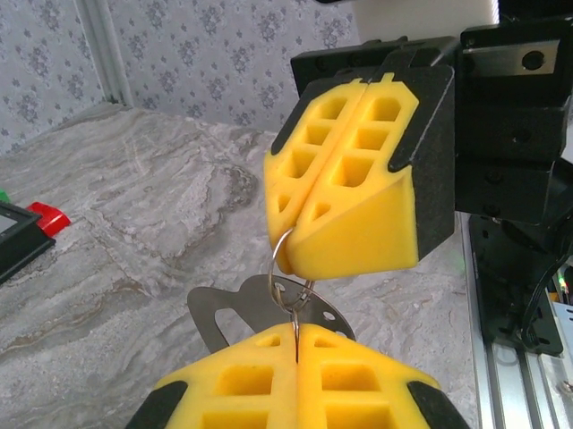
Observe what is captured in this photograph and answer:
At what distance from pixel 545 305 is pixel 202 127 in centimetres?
58.7

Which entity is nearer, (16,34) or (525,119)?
(525,119)

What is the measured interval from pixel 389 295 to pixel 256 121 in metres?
0.504

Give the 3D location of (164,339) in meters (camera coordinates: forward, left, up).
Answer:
(0.330, 0.120, -0.117)

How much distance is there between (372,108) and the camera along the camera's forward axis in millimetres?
109

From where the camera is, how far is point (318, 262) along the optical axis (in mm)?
98

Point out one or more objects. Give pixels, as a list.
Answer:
- keyring (293,299)

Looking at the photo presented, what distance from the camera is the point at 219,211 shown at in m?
0.477

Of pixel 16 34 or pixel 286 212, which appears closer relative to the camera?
pixel 286 212

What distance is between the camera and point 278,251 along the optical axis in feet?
0.323

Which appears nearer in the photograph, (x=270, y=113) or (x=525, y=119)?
(x=525, y=119)

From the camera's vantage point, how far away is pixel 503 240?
368 mm

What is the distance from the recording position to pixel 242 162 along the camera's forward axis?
57.4 cm

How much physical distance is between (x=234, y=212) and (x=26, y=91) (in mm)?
468

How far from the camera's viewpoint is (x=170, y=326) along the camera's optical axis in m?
0.341

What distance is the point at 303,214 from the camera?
97 millimetres

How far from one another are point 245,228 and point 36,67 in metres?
0.517

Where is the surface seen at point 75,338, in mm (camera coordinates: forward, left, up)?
(327, 203, -116)
